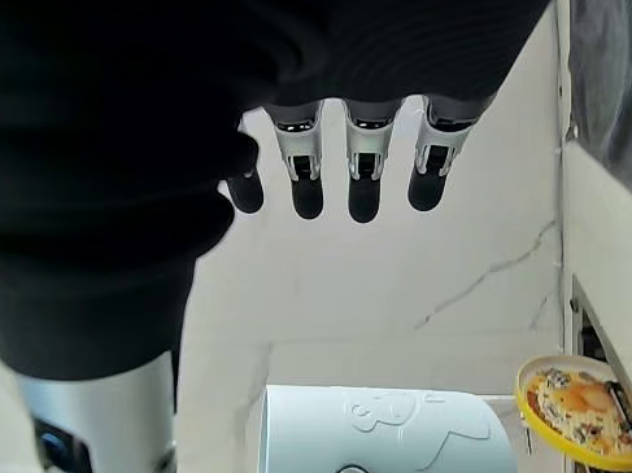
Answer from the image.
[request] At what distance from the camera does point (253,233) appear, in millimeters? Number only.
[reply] 943
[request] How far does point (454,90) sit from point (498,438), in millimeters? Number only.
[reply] 190
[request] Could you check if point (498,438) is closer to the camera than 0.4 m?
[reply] Yep
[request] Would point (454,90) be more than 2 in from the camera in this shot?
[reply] Yep
